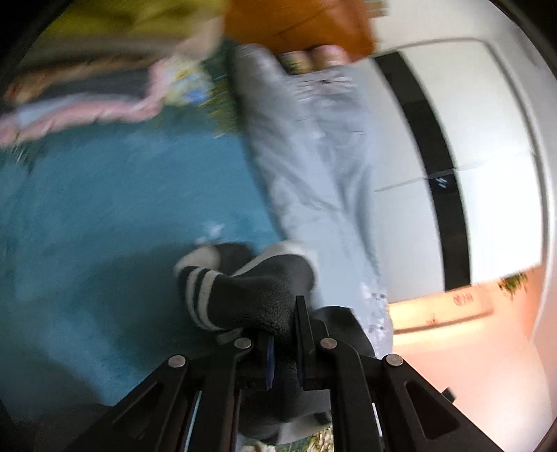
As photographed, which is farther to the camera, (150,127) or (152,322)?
(150,127)

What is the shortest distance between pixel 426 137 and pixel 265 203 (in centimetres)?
147.9

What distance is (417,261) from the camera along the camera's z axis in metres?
1.571

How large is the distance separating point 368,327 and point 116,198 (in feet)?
3.095

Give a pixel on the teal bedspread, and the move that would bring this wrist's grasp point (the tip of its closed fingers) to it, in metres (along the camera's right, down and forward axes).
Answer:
[104,208], offset (-0.230, -0.081, 0.073)

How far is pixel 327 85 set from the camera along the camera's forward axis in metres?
0.721

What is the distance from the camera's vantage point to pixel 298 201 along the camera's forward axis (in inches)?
21.68

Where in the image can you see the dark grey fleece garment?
(257, 296)

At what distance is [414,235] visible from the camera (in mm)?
1513

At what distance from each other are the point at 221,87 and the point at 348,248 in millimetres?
704

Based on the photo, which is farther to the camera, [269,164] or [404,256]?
[404,256]

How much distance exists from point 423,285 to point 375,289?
2.756 ft

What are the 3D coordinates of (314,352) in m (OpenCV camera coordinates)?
(0.013, 0.041, 0.074)

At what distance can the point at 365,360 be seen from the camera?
0.069 meters

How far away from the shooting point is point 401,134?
1.261 metres

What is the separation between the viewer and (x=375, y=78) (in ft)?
3.792

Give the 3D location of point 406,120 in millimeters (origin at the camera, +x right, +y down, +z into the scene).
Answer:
(929, -921, 1199)

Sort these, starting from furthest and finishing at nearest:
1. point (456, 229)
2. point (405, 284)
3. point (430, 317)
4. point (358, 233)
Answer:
point (430, 317) > point (405, 284) > point (456, 229) > point (358, 233)

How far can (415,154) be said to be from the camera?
4.185 ft
